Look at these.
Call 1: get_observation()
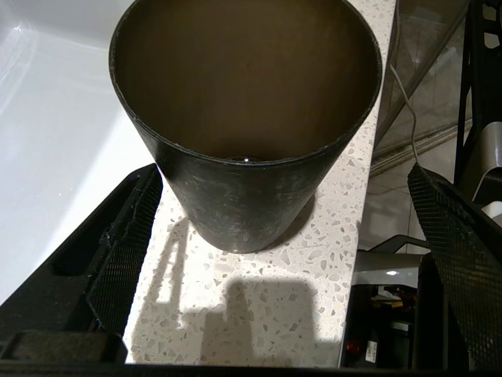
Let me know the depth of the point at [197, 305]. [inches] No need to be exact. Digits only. 7
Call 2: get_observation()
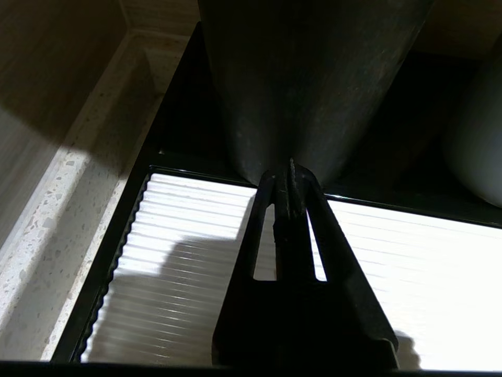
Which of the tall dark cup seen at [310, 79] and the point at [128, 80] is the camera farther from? point at [128, 80]
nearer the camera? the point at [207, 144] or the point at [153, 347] point at [153, 347]
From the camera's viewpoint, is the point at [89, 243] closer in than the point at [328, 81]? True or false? false
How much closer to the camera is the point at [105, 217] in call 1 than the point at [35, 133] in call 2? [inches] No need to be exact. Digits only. 3
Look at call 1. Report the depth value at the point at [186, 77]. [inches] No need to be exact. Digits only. 5
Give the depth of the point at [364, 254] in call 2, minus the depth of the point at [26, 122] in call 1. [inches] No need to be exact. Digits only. -10
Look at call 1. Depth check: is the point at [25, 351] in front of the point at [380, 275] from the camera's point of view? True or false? true
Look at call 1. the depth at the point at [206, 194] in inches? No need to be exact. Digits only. 4
